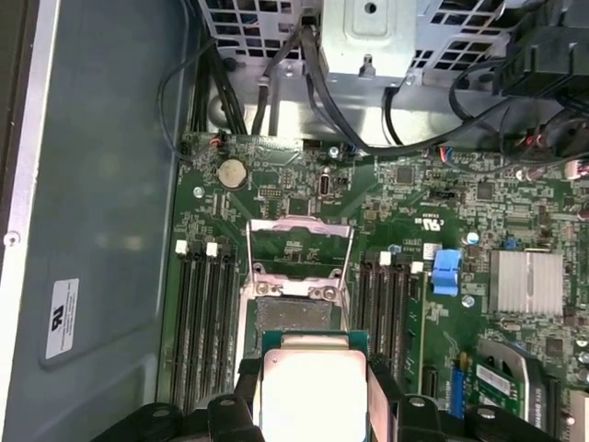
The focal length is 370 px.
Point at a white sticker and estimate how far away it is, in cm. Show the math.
Position in the image: (63, 318)
Endpoints: (58, 355), (66, 280)
Span in the image = sqrt((66 - 58)^2 + (355 - 280)^2) = 75 px
Physical span ≈ 3.0 cm
Depth = focal length * physical span / span in the image = 370 * 3.0 / 75 = 14.8 cm
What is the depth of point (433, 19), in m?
0.217
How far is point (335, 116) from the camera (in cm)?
21.3
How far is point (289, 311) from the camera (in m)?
0.251
